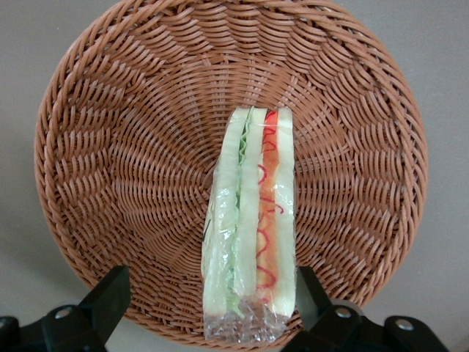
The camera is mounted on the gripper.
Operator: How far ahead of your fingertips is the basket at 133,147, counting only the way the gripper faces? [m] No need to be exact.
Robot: 0.10 meters
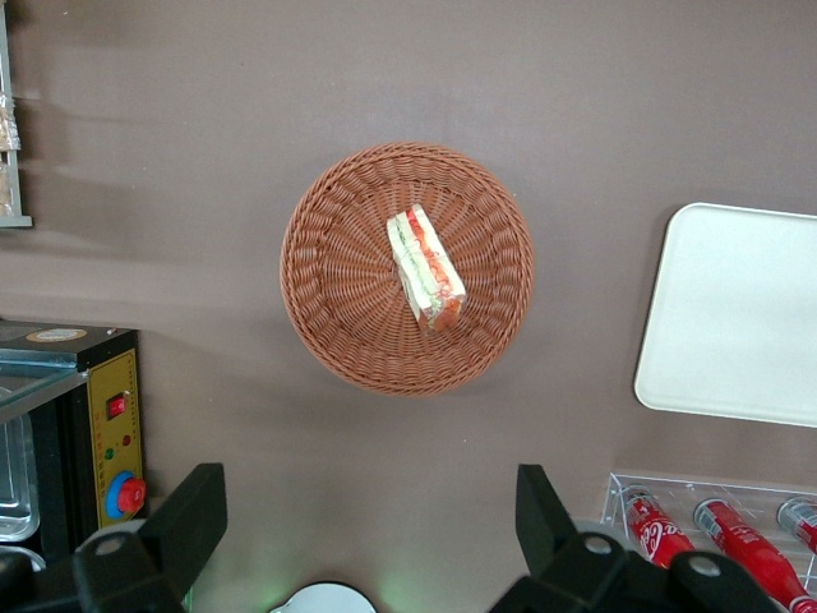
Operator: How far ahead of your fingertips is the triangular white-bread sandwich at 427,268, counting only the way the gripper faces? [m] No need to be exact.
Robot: 0.36 meters
